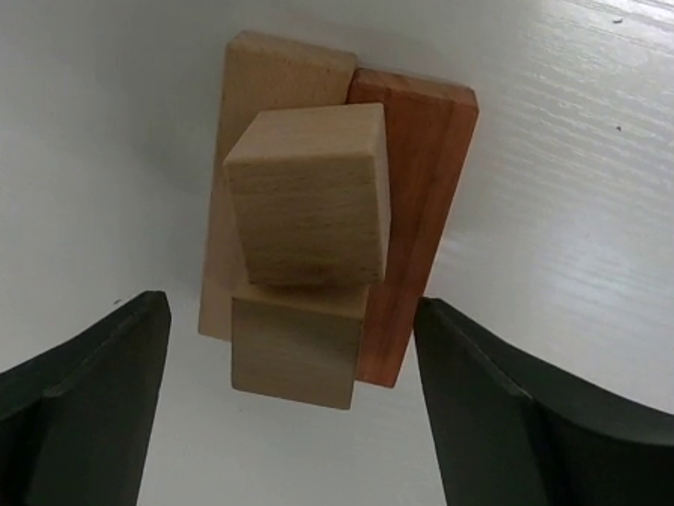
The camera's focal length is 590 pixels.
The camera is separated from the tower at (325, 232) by 12 centimeters.
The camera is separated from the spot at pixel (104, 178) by 17 centimeters.
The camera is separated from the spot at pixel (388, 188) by 14 centimeters.
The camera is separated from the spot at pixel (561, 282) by 17 centimeters.
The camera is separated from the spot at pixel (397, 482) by 22 centimeters.
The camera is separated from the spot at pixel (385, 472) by 22 centimeters.
